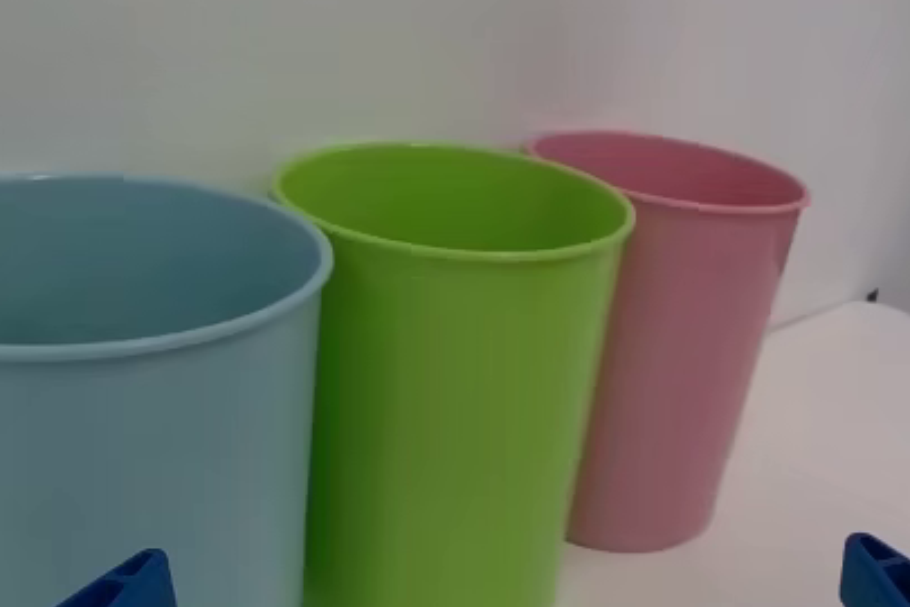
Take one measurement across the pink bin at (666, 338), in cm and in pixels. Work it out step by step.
Real size ~ 25.2 cm
Opposite edges: (663, 137), (706, 524)
Size in the image = sqrt((706 - 663)**2 + (524 - 137)**2) = 389 px
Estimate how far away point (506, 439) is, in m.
0.382
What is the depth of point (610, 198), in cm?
42.5
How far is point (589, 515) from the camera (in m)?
0.523
